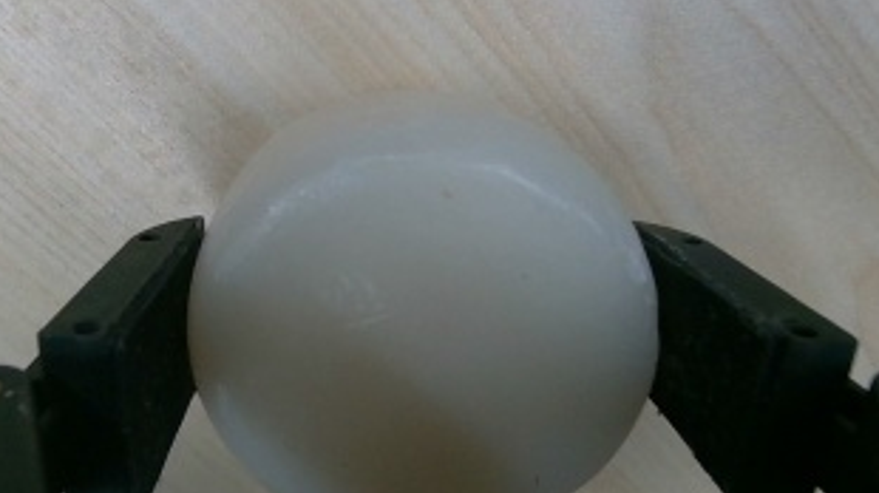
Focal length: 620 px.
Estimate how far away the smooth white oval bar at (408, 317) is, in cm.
7.8
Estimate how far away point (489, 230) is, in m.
0.070
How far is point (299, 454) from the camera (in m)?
0.077
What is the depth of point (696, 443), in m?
0.078
